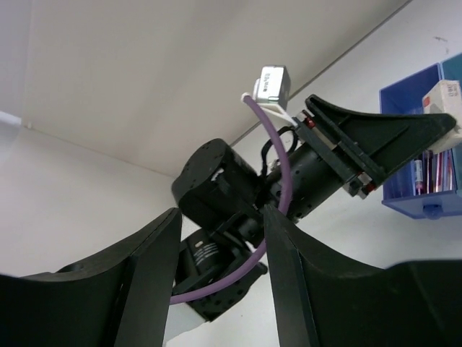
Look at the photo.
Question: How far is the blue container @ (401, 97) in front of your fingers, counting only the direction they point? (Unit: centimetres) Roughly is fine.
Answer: 25 centimetres

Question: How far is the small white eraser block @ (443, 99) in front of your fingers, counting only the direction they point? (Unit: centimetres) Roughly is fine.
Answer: 13 centimetres

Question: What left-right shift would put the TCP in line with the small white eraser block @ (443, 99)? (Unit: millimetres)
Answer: 188 millimetres to the right

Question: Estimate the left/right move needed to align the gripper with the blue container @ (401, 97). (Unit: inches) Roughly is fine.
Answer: 9 inches to the right

